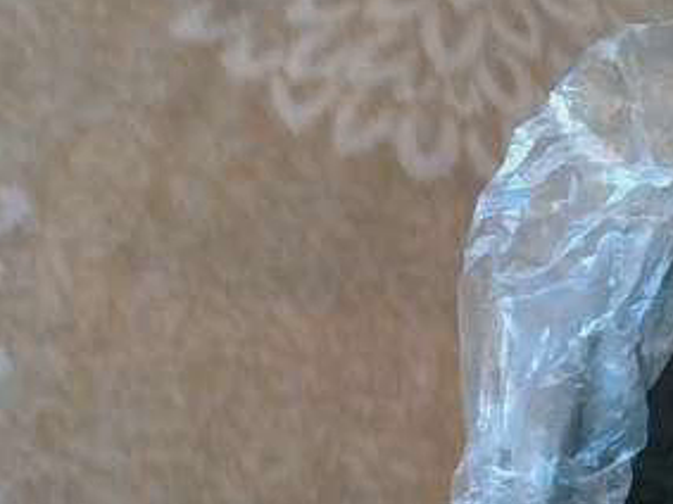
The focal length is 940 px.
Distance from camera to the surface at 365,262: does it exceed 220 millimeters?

yes

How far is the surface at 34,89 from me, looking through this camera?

approx. 60.1 centimeters

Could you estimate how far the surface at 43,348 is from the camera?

approx. 50.4 centimeters

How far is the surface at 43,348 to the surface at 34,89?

approx. 17.8 centimeters

